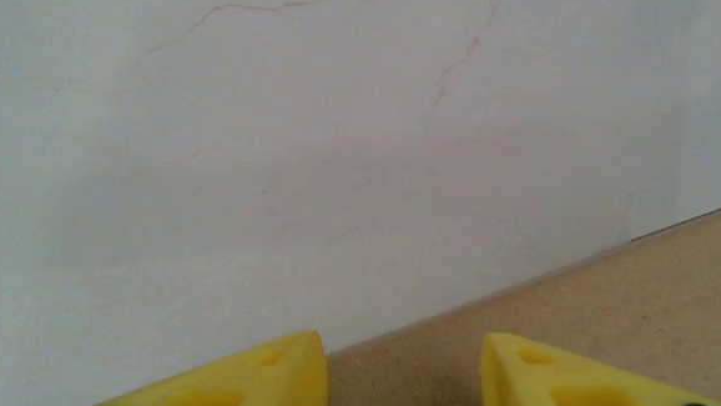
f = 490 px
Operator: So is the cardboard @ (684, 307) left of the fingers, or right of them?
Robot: Right for the cardboard @ (684, 307).
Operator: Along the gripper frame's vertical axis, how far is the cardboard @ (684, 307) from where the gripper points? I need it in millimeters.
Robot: It's 21 mm down in the gripper's frame.
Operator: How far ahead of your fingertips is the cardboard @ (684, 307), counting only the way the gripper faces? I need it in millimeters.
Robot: 39 mm ahead.
